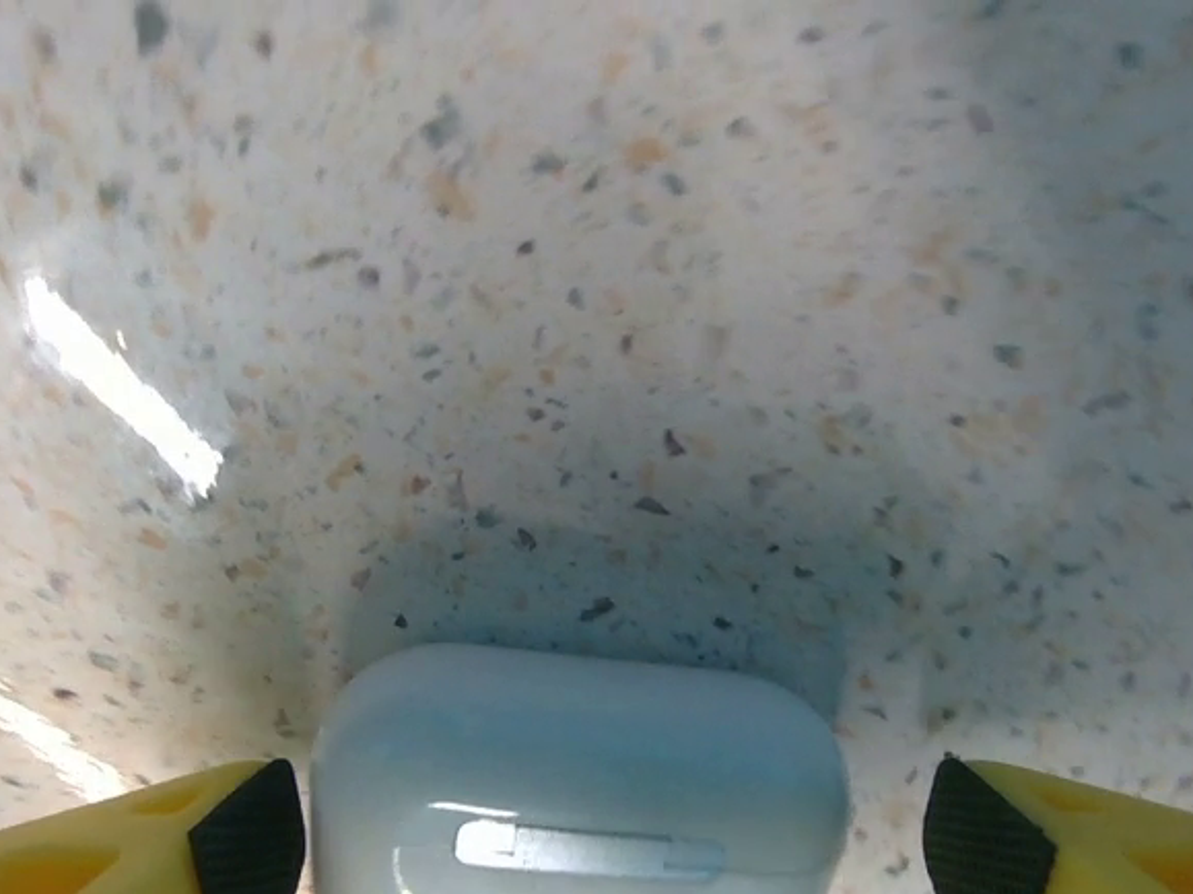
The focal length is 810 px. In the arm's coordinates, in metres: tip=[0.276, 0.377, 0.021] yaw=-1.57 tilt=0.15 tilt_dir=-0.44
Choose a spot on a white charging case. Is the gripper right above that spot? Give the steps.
White charging case: at (577, 814)
Where the gripper would land: (612, 802)
Offset right in the image ≈ -0.005 m
Offset up in the image ≈ 0.006 m
Image right, in the arm's axes = (cos(yaw), sin(yaw)) = (cos(-1.57), sin(-1.57)) = (0.001, -1.000)
Image up, in the arm's axes = (-sin(yaw), cos(yaw)) = (1.000, 0.001)
Move = offset right · image right + offset up · image up = -0.005 · (0.001, -1.000) + 0.006 · (1.000, 0.001) = (0.006, 0.005) m
New position = tip + move = (0.276, 0.377) + (0.006, 0.005) = (0.282, 0.382) m
Length of the move = √(0.006² + 0.005²) = 0.008 m
Lined up (within 0.02 m)? 0.008 < 0.02, so yes
